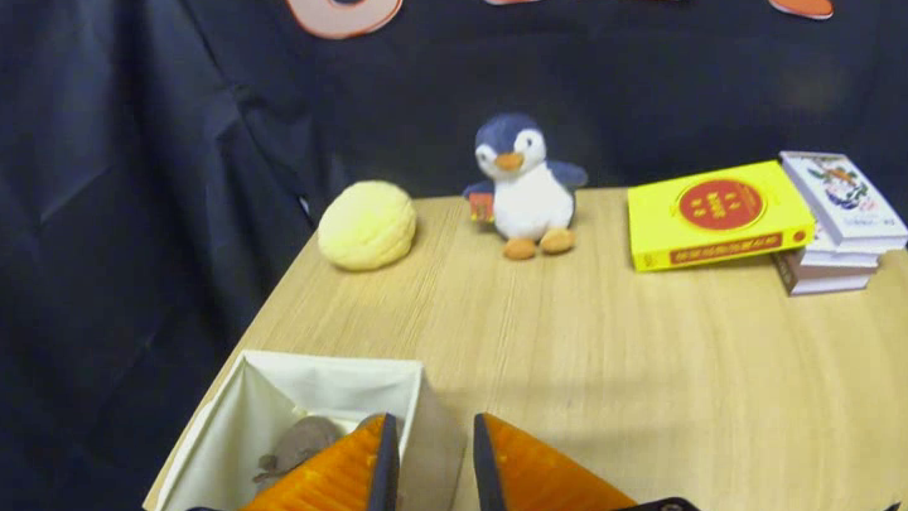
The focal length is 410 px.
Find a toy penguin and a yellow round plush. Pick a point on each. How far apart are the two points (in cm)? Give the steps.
Toy penguin: at (527, 187), depth ≈ 58.6 cm
Yellow round plush: at (367, 226), depth ≈ 64.0 cm
Difference in the image plane ≈ 24.8 cm
Depth difference = 64.0 − 58.6 = 5.4 cm
Total distance = √(difference in the image plane² + depth difference²) = √(24.8² + 5.4²) = 25.4 cm
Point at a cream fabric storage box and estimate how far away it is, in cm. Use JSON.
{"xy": [225, 428], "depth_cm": 32.1}
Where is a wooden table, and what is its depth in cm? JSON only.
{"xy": [681, 389], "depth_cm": 37.0}
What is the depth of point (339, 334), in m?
0.58
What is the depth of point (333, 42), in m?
0.77
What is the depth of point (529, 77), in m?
0.68
